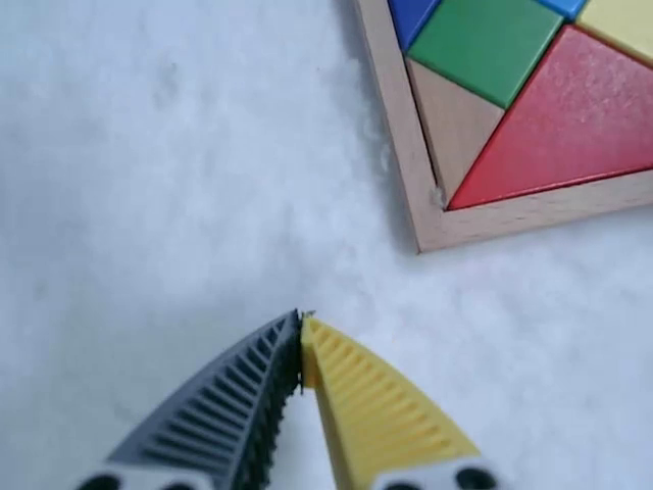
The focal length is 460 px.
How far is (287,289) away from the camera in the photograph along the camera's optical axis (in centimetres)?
16.2

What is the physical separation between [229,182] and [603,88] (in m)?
0.129

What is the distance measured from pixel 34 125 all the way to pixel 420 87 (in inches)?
5.56

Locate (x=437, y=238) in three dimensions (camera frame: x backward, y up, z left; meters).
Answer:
(-0.151, 0.000, -0.039)

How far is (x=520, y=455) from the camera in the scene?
15.1cm

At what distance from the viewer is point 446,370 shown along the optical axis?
0.155 metres

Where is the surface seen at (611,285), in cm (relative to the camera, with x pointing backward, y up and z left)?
(-15.4, -1.5, -9.8)

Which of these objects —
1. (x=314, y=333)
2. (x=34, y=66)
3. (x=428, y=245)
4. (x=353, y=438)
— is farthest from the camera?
(x=34, y=66)

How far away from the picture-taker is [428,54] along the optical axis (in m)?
0.157

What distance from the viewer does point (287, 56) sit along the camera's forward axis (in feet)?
0.554

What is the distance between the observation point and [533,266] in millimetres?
156

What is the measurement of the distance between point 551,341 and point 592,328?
1.4 centimetres

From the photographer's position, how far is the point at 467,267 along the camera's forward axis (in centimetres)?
15.8

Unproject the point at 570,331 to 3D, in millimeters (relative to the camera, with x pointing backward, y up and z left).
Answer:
(-153, -30, -84)

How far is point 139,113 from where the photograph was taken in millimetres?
171

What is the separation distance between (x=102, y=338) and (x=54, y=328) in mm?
18

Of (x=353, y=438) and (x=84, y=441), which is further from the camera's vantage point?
(x=84, y=441)

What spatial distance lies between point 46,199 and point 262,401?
123mm

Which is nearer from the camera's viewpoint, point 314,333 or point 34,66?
point 314,333

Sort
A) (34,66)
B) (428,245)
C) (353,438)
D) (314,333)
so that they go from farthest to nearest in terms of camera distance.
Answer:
(34,66) → (428,245) → (314,333) → (353,438)

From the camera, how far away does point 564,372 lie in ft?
0.500

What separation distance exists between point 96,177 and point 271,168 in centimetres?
6.5

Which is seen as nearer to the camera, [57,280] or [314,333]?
[314,333]
